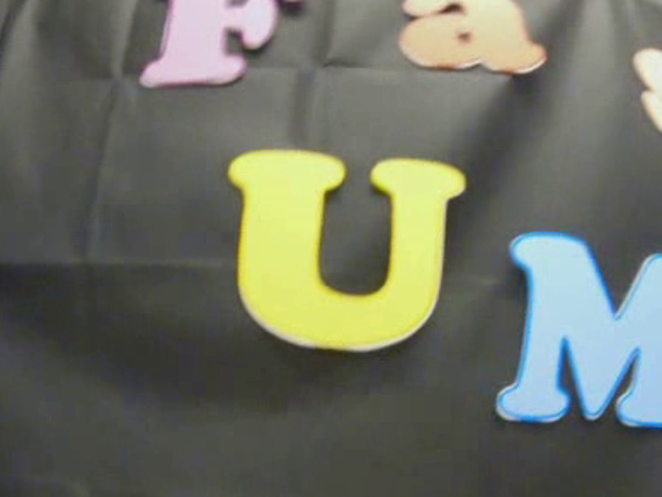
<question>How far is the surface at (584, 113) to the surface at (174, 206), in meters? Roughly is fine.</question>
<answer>0.55 m.</answer>
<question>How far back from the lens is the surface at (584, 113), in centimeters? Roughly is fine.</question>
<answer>66 cm.</answer>
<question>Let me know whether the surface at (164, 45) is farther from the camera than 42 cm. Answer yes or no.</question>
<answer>Yes.</answer>
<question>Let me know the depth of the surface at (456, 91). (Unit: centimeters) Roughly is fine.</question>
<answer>66 cm.</answer>
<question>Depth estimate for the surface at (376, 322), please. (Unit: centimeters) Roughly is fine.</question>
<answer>60 cm.</answer>
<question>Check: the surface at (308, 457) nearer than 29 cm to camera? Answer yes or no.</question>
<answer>No.</answer>
